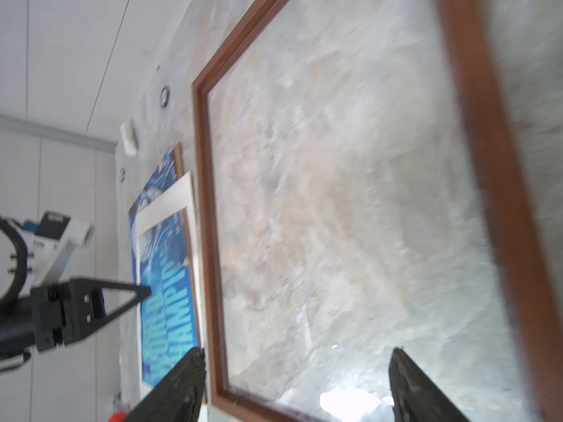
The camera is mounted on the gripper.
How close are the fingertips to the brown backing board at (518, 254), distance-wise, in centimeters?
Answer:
13.2 centimeters
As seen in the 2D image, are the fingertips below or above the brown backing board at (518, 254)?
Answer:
below
